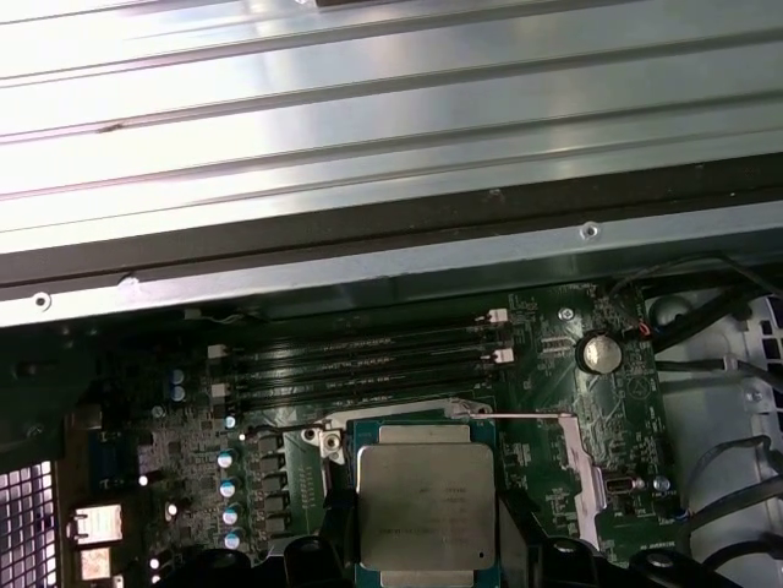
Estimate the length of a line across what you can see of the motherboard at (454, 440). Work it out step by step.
True span ~ 30.4 cm
Edges: (94, 465), (665, 426)
Apparent span = sqrt((665 - 94)**2 + (465 - 426)**2) = 572 px
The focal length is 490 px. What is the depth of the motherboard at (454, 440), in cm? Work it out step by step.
Depth = focal length * true span / apparent span = 490 * 30.4 / 572 = 26.0 cm
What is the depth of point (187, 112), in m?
0.305
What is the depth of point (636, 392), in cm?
25.8
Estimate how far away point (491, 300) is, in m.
0.264
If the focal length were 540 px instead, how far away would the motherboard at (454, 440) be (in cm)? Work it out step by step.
Depth = focal length * true span / apparent span = 540 * 30.4 / 572 = 28.7 cm
